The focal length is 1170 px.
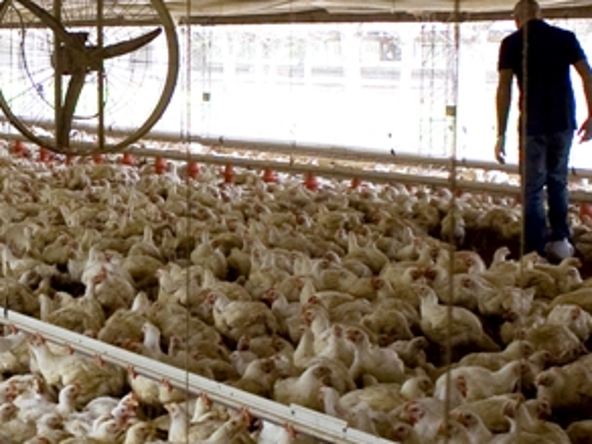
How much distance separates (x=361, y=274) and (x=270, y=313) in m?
1.07

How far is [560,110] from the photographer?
6.27 meters

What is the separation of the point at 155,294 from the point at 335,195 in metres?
3.51

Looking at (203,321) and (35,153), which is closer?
(203,321)

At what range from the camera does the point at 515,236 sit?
26.7 ft

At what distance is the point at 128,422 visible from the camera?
429 centimetres

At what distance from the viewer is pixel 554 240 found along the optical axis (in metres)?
6.81

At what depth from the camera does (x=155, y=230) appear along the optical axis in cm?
813

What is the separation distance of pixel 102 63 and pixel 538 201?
3.14 m

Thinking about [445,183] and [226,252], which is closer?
[226,252]

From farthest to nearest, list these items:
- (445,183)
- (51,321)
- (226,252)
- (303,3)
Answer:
(303,3) > (445,183) > (226,252) > (51,321)

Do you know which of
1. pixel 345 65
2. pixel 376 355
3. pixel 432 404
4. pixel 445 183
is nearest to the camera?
pixel 432 404

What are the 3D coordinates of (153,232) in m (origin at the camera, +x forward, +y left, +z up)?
(8.02, 0.98, -0.07)

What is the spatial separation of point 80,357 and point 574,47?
3.15 meters

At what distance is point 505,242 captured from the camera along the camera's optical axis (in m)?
8.28

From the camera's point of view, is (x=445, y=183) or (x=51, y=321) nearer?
(x=51, y=321)

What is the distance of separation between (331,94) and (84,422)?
69.6 ft

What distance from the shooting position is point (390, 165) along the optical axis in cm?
1284

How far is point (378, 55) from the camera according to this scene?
2494 centimetres

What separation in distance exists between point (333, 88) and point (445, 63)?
8031 mm

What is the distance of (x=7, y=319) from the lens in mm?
4916

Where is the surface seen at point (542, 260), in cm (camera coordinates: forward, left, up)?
(653, -138, -21)

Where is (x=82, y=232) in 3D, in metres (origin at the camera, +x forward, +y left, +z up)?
(8.03, 1.47, -0.07)
